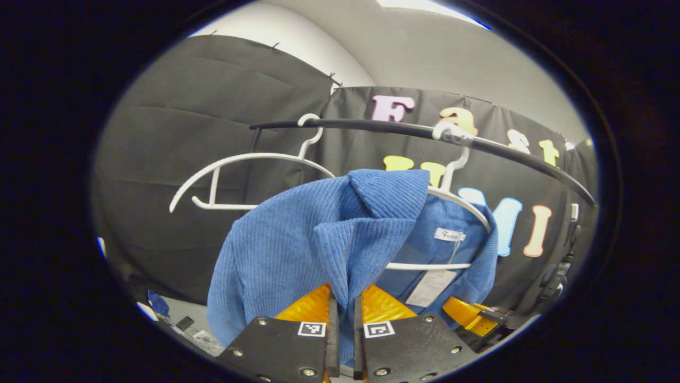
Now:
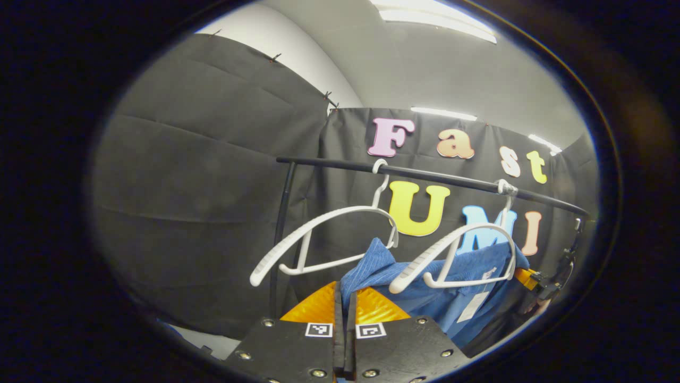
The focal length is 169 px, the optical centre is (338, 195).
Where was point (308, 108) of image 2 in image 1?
[310, 88]
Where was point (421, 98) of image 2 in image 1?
[432, 79]
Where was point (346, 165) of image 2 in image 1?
[286, 126]
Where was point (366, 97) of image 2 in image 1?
[380, 79]
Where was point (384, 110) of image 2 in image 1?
[385, 88]
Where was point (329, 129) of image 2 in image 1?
[330, 106]
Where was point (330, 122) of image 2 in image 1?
[332, 100]
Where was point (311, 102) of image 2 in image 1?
[313, 83]
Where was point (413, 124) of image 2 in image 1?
[412, 101]
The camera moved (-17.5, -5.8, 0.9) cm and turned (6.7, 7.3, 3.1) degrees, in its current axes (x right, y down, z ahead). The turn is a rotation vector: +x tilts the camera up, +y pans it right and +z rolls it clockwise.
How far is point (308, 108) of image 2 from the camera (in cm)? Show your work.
Same point in image 1: (310, 88)
Lens distortion: too large to triangulate
Estimated depth ≈ 110.3 cm
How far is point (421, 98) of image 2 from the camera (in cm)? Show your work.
Same point in image 1: (432, 79)
Lens distortion: too large to triangulate
Estimated depth ≈ 215.5 cm
